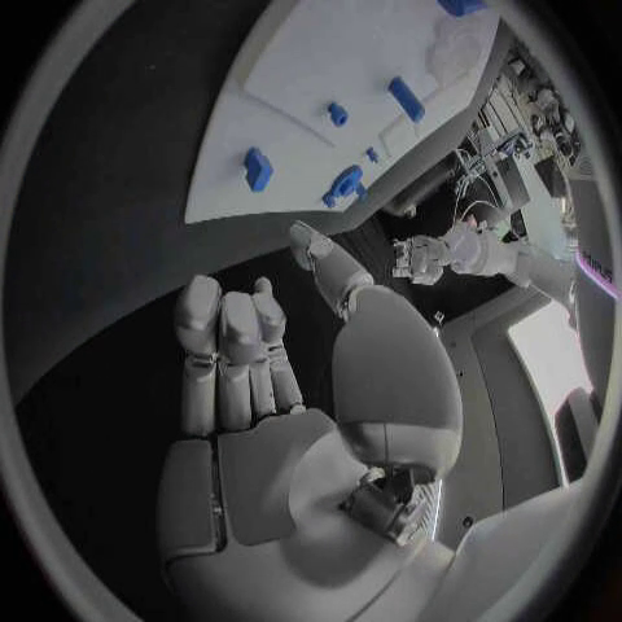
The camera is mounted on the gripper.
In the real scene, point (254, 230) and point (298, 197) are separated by 0.080 m, point to point.
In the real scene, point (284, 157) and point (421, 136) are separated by 0.321 m, point to point.
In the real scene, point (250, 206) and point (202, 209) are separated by 0.064 m, point to point.
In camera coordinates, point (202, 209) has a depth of 0.140 m.
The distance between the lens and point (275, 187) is 0.185 m.
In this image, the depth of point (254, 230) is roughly 0.258 m.
